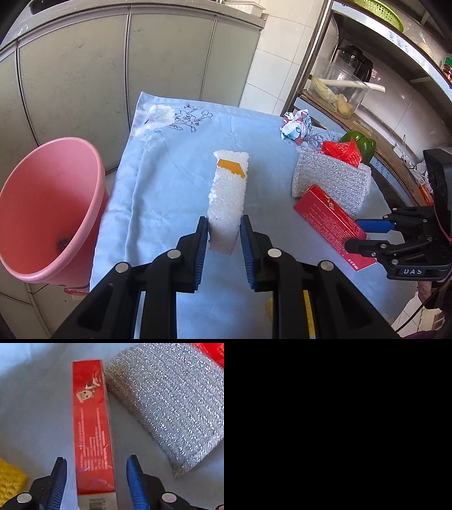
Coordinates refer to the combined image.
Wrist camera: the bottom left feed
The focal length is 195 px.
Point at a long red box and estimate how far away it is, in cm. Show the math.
Location: (94, 437)
Opposite edges: (74, 456), (112, 452)
Size in the image = sqrt((112 - 74)^2 + (456 - 452)^2) = 38 px
Physical size: about 2.3 cm
Distance from the camera = focal length * physical size / size in the image = 195 * 2.3 / 38 = 11.8 cm
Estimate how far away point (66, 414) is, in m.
0.174
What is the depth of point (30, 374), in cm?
20.0
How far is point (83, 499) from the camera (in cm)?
10.6
